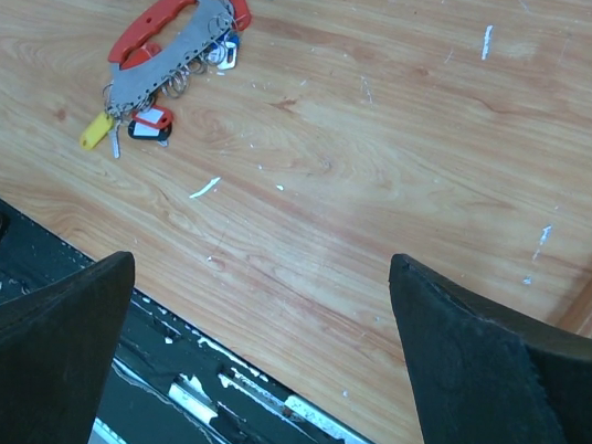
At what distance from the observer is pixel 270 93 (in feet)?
1.202

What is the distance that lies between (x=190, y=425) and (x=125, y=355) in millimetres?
88

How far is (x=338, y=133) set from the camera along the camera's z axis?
13.44 inches

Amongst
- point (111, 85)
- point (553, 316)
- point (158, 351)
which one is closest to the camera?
point (553, 316)

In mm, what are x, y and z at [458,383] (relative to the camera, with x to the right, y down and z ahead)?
(36, 36, 97)

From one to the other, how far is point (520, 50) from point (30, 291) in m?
0.491

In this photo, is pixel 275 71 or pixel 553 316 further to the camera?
pixel 275 71

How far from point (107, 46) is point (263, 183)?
245 millimetres

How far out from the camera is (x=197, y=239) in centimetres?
37.4

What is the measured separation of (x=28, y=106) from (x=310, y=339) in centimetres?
41.2

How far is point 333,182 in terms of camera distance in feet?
1.109

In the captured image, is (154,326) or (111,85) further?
(111,85)

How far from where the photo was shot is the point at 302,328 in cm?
33.3

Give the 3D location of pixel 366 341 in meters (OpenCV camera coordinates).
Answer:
(0.051, 0.087, 0.316)

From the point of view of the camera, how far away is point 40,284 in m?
0.430

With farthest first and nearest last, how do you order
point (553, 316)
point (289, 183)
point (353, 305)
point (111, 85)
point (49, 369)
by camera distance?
point (111, 85) → point (289, 183) → point (353, 305) → point (553, 316) → point (49, 369)

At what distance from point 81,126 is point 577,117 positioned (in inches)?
17.32

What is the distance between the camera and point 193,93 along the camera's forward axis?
39.3 centimetres

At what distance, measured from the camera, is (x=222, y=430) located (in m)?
0.344

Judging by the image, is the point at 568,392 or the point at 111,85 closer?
the point at 568,392

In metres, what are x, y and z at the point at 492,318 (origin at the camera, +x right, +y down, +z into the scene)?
(0.041, 0.020, 0.091)

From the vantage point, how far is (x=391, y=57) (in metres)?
0.334

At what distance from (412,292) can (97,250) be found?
14.26 inches
